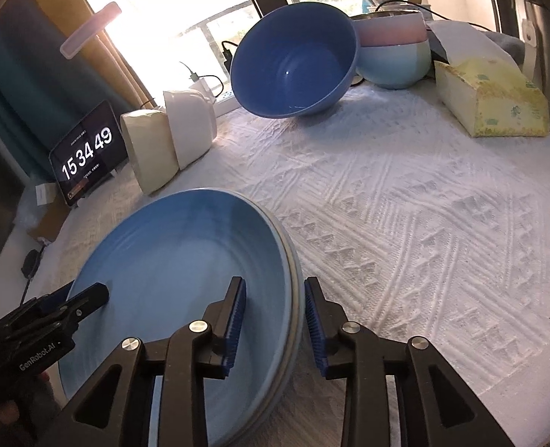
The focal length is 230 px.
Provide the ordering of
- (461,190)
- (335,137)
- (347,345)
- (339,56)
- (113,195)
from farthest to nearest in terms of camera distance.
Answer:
1. (113,195)
2. (339,56)
3. (335,137)
4. (461,190)
5. (347,345)

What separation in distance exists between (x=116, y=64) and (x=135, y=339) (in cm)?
54.9

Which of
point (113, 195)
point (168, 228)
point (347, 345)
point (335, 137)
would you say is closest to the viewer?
point (347, 345)

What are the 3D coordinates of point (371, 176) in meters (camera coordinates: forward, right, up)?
(0.161, 0.072, 0.035)

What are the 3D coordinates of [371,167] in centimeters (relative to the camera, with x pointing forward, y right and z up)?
(16.7, 7.6, 4.4)

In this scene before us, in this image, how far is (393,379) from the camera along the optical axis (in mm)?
78

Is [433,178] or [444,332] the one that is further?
[433,178]

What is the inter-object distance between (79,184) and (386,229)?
0.636 m

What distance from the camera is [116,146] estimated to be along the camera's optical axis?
0.421 metres

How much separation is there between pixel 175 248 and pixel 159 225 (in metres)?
0.031

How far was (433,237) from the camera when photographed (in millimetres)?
112

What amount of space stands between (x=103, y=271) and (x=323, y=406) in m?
0.204

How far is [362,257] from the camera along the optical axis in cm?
12.6

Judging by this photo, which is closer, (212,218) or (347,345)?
(347,345)

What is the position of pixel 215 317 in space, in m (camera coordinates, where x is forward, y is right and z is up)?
(0.086, -0.024, -0.038)

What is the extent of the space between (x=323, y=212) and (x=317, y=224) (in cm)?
1.1

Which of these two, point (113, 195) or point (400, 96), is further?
point (113, 195)

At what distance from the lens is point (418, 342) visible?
0.063 m

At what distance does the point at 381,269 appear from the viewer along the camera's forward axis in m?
0.117

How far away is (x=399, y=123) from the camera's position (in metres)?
0.188

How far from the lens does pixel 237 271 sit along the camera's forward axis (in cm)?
13.8

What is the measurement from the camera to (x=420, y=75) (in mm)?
197

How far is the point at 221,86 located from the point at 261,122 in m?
0.226
